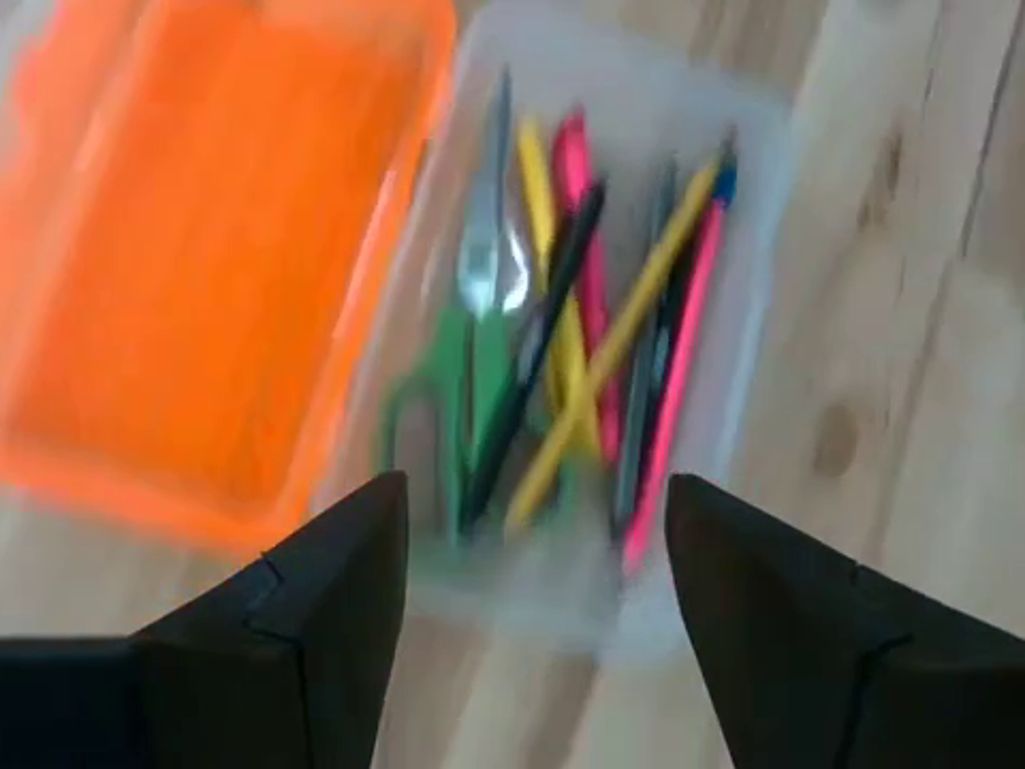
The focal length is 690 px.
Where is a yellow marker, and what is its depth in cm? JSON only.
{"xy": [605, 359], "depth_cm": 26.6}
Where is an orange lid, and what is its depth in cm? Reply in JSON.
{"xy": [184, 206], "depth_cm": 26.4}
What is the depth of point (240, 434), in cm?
25.7
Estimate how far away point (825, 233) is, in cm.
30.0
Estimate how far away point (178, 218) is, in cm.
26.4
